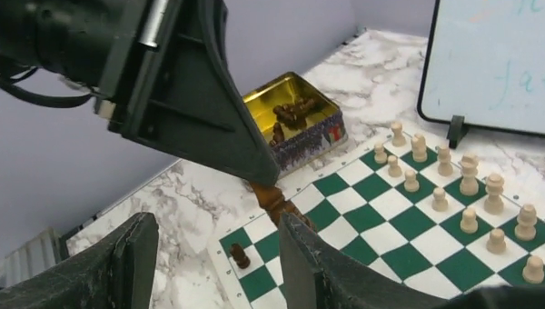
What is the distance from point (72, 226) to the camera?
2.279 ft

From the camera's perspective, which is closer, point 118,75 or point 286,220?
point 286,220

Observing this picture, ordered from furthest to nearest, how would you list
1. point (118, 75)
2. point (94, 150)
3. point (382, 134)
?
point (94, 150)
point (382, 134)
point (118, 75)

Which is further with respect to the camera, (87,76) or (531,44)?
(531,44)

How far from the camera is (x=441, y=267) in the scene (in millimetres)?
406

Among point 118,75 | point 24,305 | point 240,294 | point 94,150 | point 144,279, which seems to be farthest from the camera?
point 94,150

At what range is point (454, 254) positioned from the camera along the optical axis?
41.2 centimetres

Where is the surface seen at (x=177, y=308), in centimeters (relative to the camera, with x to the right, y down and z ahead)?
(-11.7, 18.9, 46.6)

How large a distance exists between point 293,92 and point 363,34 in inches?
8.85

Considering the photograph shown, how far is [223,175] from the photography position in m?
0.63

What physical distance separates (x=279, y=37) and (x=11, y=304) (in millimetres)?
770

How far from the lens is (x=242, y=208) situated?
22.01 inches

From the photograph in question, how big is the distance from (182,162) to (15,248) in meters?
0.34

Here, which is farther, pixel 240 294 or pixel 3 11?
pixel 240 294

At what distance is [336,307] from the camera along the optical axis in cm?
6.6

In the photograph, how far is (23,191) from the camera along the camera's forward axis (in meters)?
0.62

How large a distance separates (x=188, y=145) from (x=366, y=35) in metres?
0.67

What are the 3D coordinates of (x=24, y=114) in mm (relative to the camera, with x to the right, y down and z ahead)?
(-389, -64, 582)

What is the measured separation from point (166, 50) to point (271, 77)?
2.025 ft

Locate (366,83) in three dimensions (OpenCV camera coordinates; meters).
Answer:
(0.155, -0.119, 0.686)

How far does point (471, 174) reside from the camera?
44.0cm

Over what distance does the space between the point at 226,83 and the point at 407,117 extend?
434 millimetres

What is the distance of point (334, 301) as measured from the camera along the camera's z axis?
0.07 m
